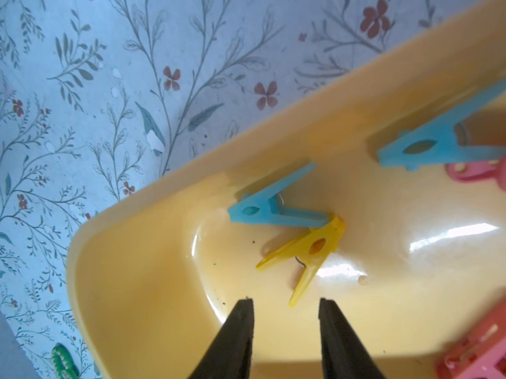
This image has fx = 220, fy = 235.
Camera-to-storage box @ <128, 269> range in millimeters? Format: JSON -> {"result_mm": 119}
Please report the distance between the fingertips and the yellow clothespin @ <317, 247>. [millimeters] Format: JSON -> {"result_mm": 35}
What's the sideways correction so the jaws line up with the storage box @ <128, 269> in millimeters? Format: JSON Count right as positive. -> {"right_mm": -87}
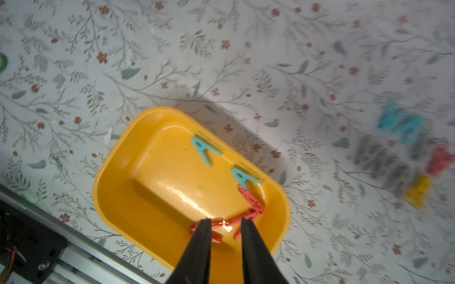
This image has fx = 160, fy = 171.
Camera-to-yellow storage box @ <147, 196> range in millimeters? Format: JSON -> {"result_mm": 266}
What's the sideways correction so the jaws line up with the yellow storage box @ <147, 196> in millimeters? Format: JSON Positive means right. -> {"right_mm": -132}
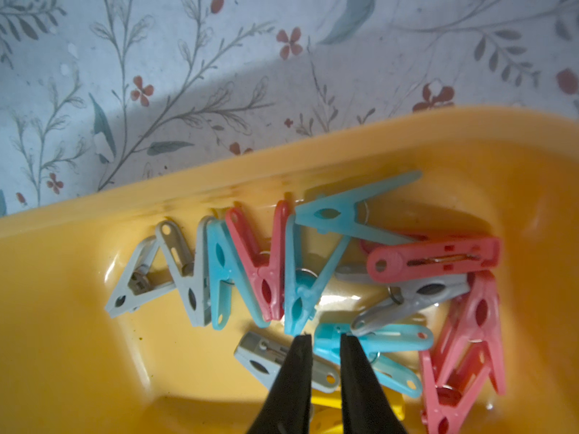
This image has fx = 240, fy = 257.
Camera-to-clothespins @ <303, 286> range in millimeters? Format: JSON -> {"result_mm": 119}
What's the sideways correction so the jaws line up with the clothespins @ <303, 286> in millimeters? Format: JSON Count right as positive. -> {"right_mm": -11}
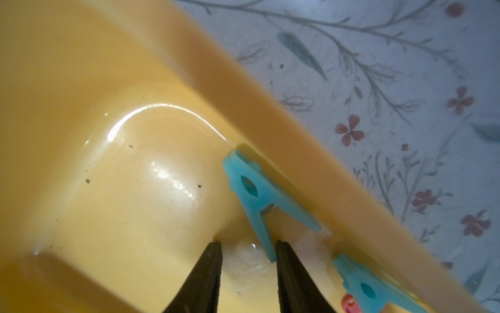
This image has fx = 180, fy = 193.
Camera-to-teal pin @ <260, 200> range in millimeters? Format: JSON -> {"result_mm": 79}
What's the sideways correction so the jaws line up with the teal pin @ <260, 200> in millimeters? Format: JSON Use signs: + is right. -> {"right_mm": 5}
